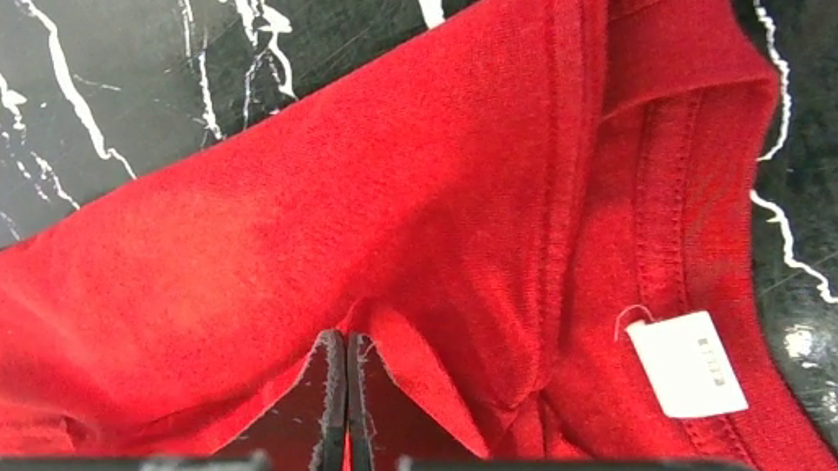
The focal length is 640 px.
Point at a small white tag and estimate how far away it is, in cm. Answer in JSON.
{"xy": [682, 354], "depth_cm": 15.4}
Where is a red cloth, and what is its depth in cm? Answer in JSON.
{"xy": [533, 171], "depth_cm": 15.4}
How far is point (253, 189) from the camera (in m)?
0.186
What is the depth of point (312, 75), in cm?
18.9
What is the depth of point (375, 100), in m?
0.157
